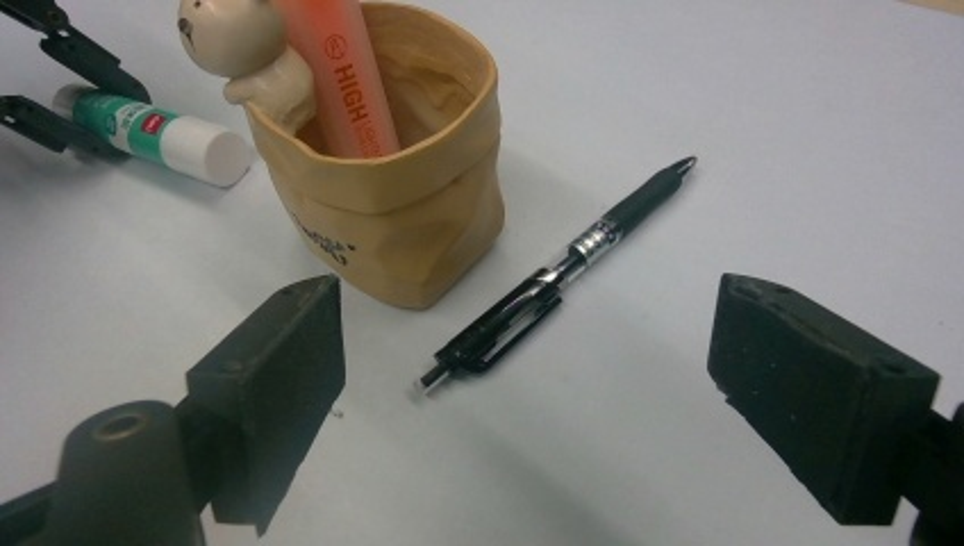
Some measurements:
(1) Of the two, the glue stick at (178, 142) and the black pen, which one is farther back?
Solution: Looking at the glue stick at (178, 142) and the black pen, the one further back is the glue stick.
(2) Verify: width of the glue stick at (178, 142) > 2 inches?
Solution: no
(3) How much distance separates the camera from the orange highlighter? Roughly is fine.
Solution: The range from the camera to the orange highlighter is 6 inches.
